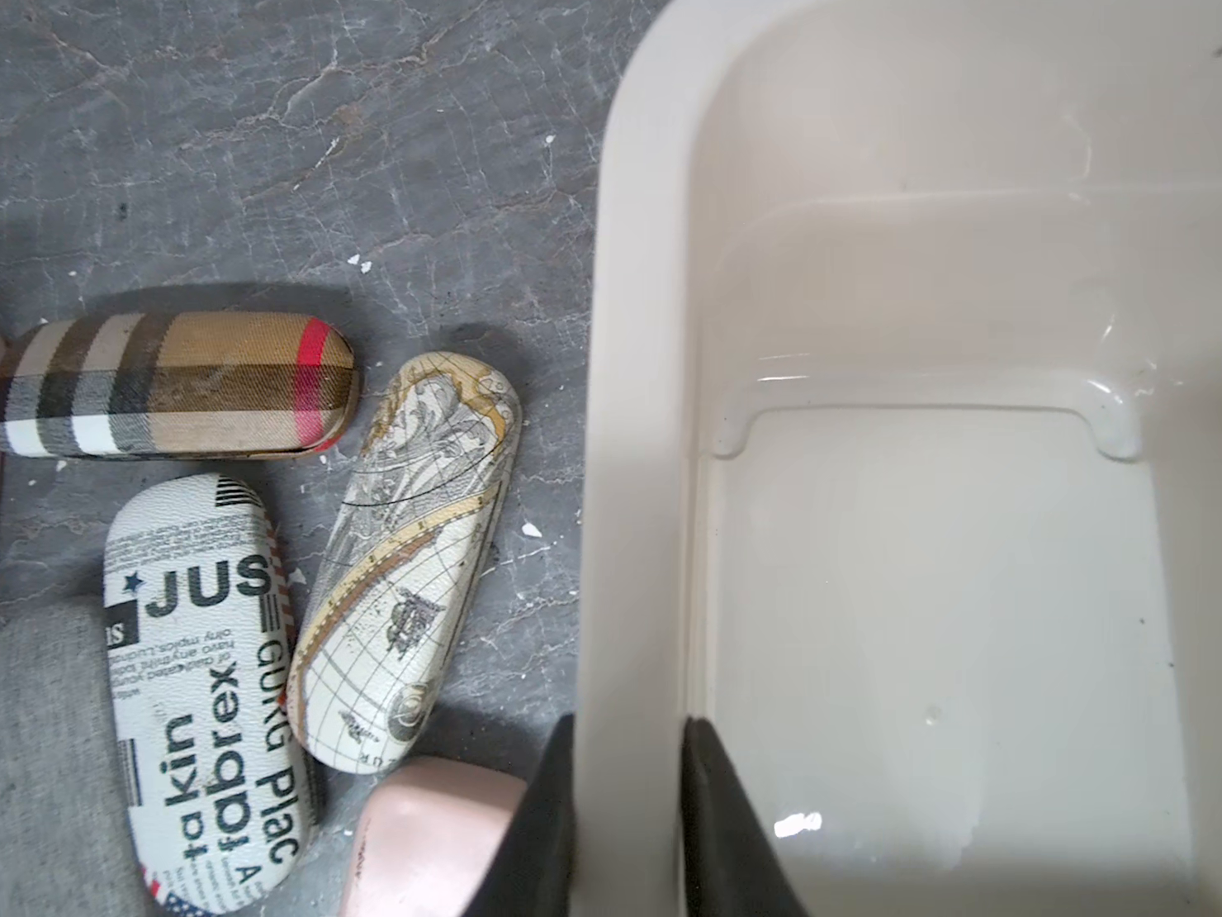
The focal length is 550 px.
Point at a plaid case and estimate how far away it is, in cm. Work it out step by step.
Pixel: (201, 386)
Edges: (171, 315), (171, 457)
Apparent size = 457 - 315 = 142 px
Real size ≈ 5.7 cm
Depth = focal length * real size / apparent size = 550 * 5.7 / 142 = 22.1 cm
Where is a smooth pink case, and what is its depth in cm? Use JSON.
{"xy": [437, 812], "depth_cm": 20.5}
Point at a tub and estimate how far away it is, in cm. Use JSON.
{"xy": [1026, 475], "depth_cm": 21.4}
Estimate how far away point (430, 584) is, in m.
0.211
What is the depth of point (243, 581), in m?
0.225
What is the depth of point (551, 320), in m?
0.256
